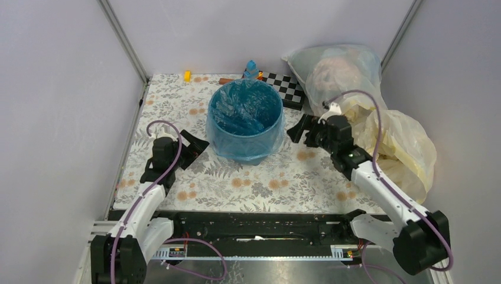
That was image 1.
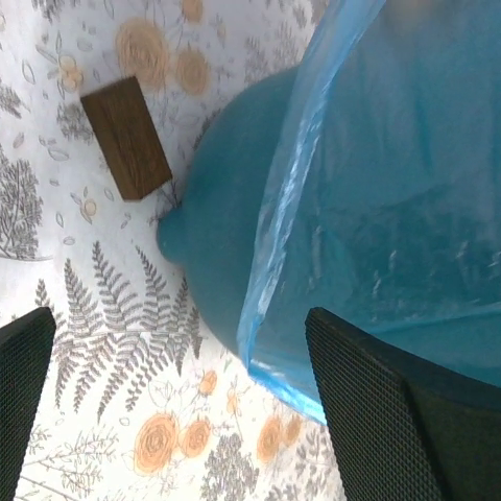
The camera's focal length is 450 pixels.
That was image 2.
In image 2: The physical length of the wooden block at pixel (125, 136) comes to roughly 2.3 inches.
